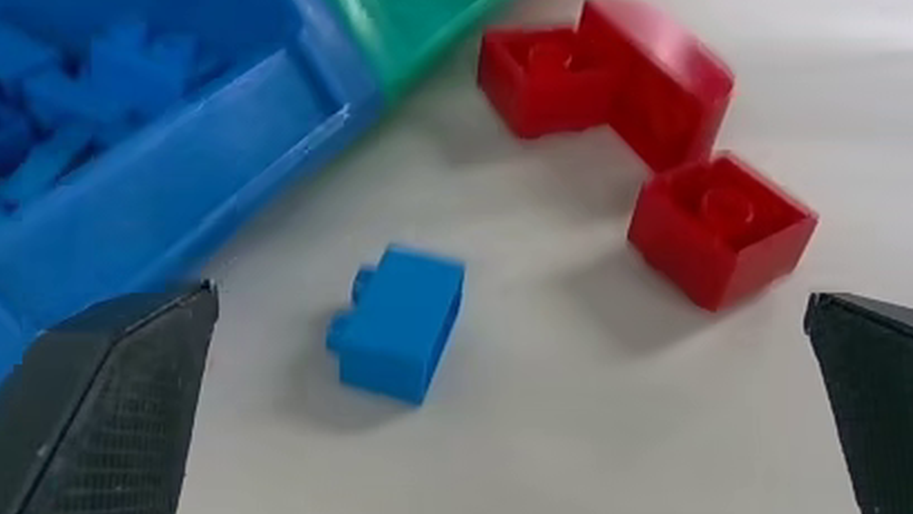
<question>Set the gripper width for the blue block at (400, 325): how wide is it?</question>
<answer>around 2.2 centimeters</answer>
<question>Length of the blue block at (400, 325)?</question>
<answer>around 3.3 centimeters</answer>
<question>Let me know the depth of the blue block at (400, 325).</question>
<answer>around 18.5 centimeters</answer>
